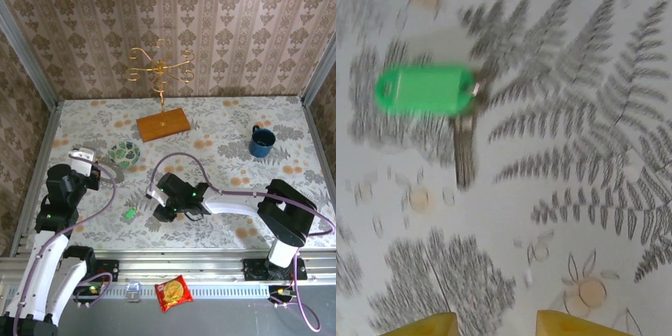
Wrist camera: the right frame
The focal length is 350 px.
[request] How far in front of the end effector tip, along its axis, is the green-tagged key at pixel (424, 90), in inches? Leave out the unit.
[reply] 3.5
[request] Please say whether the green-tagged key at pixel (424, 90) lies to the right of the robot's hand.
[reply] No.
